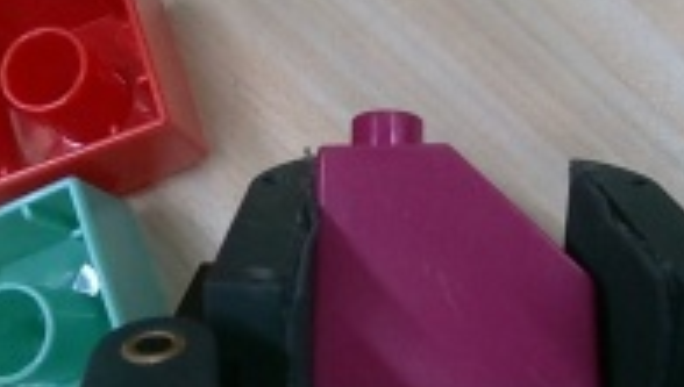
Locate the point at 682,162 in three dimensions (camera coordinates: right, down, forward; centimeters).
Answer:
(5.3, -0.5, 11.5)

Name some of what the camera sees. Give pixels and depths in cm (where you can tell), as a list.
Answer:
- purple sloped brick (437, 277)
- red brick (61, 74): 11.5 cm

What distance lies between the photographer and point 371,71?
0.413ft

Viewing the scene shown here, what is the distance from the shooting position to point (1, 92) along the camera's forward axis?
0.390 ft

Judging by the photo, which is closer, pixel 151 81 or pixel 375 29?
pixel 151 81

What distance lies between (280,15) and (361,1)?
0.046 ft

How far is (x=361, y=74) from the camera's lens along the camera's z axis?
0.126 meters

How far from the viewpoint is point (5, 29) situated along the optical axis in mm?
118

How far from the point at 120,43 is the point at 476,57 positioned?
5.8cm

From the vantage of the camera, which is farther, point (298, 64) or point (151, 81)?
point (298, 64)

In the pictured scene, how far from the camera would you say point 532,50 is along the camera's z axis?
4.83 inches

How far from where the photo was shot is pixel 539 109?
0.120 metres

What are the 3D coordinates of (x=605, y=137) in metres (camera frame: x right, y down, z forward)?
(0.042, -0.009, 0.118)

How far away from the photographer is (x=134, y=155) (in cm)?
11.0

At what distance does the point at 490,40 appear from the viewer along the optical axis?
0.124 meters

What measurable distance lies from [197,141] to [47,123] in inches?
0.84

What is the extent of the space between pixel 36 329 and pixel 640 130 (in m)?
0.095
